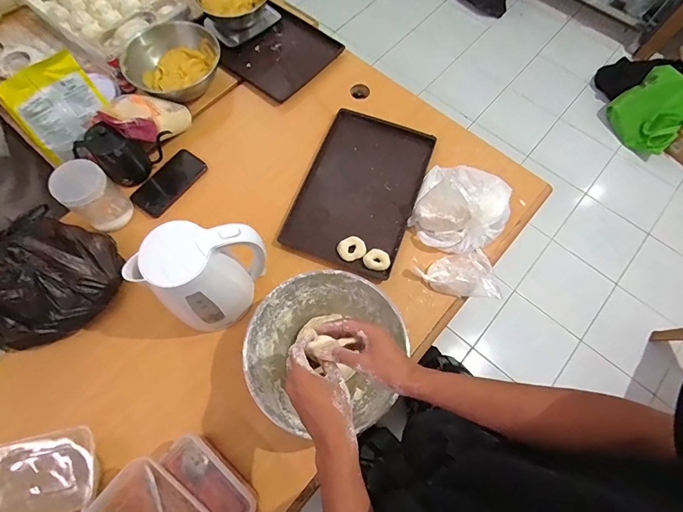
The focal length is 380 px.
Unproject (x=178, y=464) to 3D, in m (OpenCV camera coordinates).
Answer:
(-0.260, 0.333, 0.607)

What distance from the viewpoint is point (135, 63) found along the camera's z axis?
90.0cm

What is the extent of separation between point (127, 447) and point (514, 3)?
8.351 ft

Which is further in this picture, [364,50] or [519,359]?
[364,50]

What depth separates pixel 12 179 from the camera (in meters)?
0.997

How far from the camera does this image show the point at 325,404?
45.8 centimetres

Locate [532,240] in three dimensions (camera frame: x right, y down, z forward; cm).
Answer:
(82.2, -6.7, 163.6)

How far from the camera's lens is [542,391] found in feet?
1.365

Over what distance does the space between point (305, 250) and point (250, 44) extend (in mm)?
572

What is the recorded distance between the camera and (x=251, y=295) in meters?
0.738

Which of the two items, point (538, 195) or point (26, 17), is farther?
point (26, 17)

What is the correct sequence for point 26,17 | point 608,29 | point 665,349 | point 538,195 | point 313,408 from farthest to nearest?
1. point 608,29
2. point 665,349
3. point 26,17
4. point 538,195
5. point 313,408

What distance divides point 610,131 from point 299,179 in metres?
1.743

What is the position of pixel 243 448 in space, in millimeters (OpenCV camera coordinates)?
(-169, 331, 653)

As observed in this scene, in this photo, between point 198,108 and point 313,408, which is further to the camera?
point 198,108

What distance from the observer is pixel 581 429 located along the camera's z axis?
387 mm

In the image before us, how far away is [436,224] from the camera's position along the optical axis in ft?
2.528

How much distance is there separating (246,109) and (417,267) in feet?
1.800

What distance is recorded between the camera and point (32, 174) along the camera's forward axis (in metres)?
1.019

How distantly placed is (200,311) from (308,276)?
188 millimetres

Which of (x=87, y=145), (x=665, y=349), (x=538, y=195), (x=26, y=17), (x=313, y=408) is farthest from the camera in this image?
(x=665, y=349)

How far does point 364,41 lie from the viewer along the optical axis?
211.4cm

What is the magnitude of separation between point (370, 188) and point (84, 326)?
616mm
